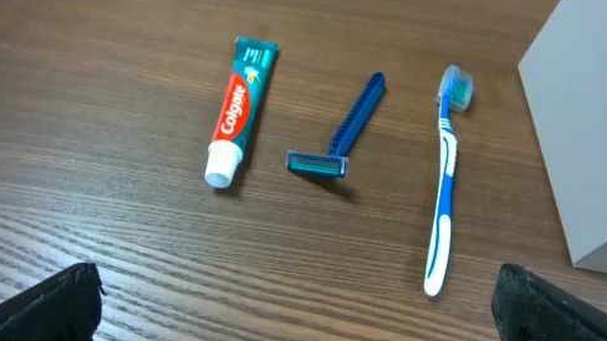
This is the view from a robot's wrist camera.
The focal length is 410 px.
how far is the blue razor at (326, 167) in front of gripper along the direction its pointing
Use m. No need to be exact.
0.15 metres.
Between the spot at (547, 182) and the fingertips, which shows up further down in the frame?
In the frame, the fingertips appear further down.
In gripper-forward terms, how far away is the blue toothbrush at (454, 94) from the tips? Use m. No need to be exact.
Looks like 0.23 metres.
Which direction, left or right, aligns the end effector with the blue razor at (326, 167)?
Right for the blue razor at (326, 167).
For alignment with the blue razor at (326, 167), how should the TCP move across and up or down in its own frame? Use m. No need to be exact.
It's 0.02 metres right and 0.06 metres down.
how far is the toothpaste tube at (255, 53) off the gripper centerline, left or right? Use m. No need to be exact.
Approximately 0.04 metres left.
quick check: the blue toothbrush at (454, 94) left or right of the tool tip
right
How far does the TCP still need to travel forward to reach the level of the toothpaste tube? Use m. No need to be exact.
Estimated 0.25 metres.
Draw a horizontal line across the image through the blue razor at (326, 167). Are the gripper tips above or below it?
The gripper tips appear below the blue razor at (326, 167) in the image.
